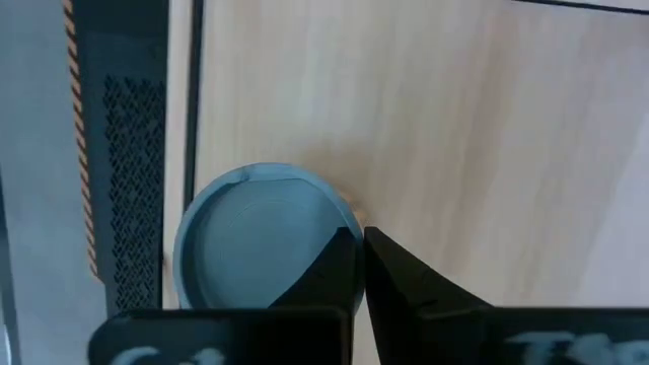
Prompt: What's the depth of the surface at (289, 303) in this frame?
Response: Around 6.0 cm

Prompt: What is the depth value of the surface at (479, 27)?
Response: Around 13.6 cm

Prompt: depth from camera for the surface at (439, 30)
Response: Around 13.8 cm

